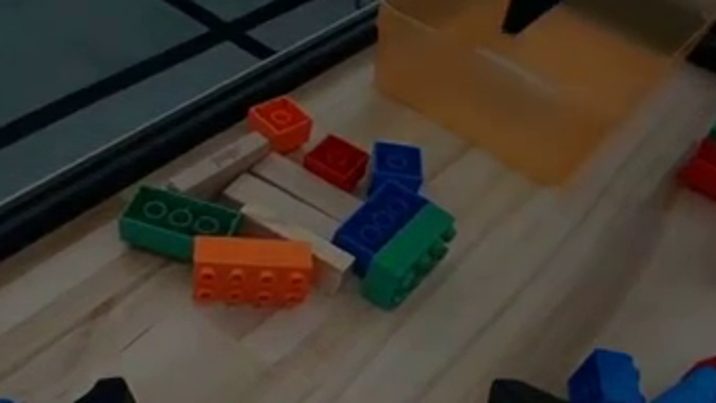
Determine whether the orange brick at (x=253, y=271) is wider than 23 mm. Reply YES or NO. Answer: YES.
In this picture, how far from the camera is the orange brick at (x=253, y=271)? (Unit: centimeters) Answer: Approximately 36.7 cm.
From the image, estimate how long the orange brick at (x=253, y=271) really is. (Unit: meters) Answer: Approximately 0.063 m.
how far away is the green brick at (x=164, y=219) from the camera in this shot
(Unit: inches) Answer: Approximately 15.6 in.
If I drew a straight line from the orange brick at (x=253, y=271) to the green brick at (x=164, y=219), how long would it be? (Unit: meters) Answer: Approximately 0.067 m.
